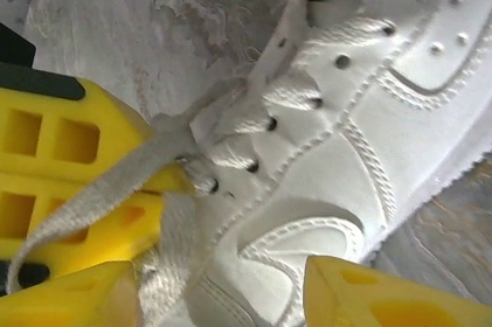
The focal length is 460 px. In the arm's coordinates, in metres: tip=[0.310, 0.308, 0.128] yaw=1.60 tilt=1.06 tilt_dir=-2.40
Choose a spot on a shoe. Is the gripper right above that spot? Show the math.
Shoe: at (428, 26)
Where the gripper would land: (455, 256)
Error right in the picture ≈ 0.032 m (as if seen from straight overhead; perspective puts the point's pixel left of the landing spot)
Error up in the picture ≈ 0.058 m
Picture right, in the arm's axes = (cos(yaw), sin(yaw)) = (cos(1.60), sin(1.60)) = (-0.029, 1.000)
Picture up, in the arm's axes = (-sin(yaw), cos(yaw)) = (-1.000, -0.029)
Move = error right × picture right + error up × picture up = 0.032 × (-0.029, 1.000) + 0.058 × (-1.000, -0.029) = (-0.059, 0.030) m
Target = tip + move = (0.310, 0.308) + (-0.059, 0.030) = (0.251, 0.338) m
Length of the move = √((-0.059)² + 0.030²) = 0.066 m
Lined up (within 0.02 m)? 0.066 ≥ 0.02, so no
